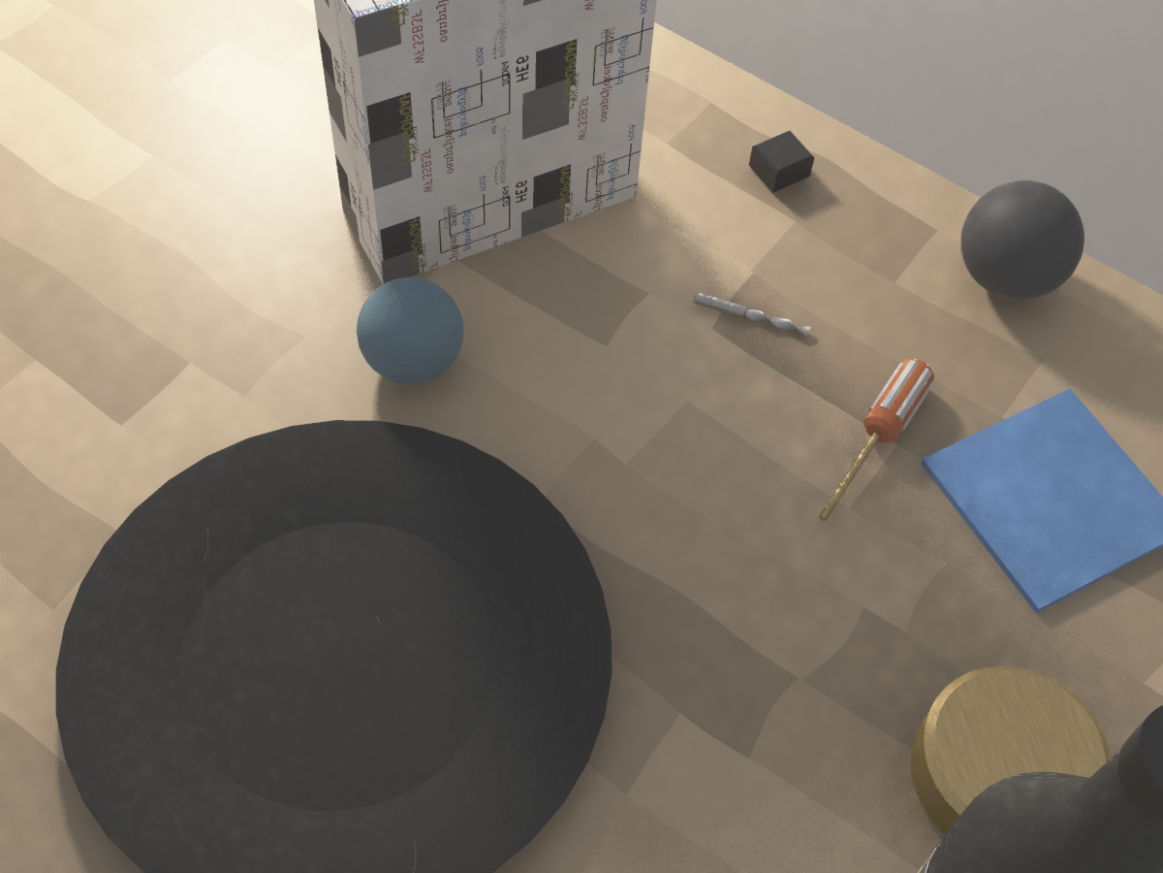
closest to lens, the block near 781,161 or the plate near 334,660: The plate
the screwdriver near 889,415 → the plate near 334,660 length: 31.3 cm
camera-to-screwdriver near 889,415 distance: 79.8 cm
camera range to pixel 403,709: 71.4 cm
